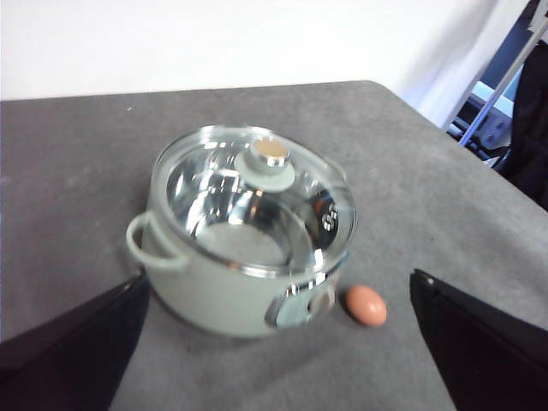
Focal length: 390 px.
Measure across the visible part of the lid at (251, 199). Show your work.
Physical span ≈ 23.1 cm
Edge pixels: (159, 158), (347, 242)
Apparent span = √((347 - 159)² + (242 - 158)²) = 206 px
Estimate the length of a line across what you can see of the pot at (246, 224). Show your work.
Physical span ≈ 21.8 cm
Edge pixels: (149, 191), (339, 274)
Apparent span = √((339 - 149)² + (274 - 191)²) = 207 px
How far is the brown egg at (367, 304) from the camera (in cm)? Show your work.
Physical span ≈ 4.4 cm
Edge pixels: (355, 317), (378, 294)
Apparent span = √((378 - 355)² + (317 - 294)²) = 33 px
Distance from the camera = focal length × physical span / apparent span = 390 × 4.4 / 33 = 52.0 cm
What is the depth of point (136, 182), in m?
0.602
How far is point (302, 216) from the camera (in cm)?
54.5
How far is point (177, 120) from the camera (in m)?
0.746
